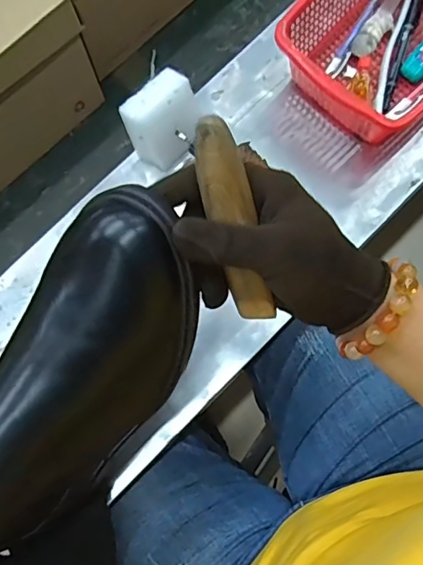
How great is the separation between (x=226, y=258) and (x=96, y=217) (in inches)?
2.79

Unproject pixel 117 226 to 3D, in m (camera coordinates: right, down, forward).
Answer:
(-0.048, -0.027, 0.260)

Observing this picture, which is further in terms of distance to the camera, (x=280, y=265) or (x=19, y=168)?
(x=19, y=168)

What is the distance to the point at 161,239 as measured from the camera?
0.260m

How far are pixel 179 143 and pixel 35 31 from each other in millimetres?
146

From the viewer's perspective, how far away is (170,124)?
1.564 feet

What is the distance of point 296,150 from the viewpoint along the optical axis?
0.518 m

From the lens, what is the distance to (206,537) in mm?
440

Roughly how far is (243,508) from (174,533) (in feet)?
0.238

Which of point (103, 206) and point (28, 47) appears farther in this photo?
point (28, 47)

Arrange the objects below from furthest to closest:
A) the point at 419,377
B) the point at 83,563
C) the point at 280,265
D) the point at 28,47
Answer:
the point at 28,47, the point at 83,563, the point at 419,377, the point at 280,265

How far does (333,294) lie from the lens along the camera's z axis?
0.901ft

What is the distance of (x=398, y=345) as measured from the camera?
29.6cm

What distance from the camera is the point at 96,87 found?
541mm

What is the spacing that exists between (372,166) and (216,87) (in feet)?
0.583

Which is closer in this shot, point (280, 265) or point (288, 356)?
point (280, 265)

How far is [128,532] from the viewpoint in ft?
1.512

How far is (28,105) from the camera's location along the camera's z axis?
0.514m

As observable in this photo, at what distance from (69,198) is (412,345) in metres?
0.381

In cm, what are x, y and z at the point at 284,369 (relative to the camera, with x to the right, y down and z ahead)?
(7.6, 9.1, 50.7)

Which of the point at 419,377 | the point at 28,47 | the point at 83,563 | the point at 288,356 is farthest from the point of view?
the point at 288,356

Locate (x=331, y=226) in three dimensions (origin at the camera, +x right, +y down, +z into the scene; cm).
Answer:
(6.8, -3.0, 28.4)

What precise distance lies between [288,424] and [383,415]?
0.098 metres
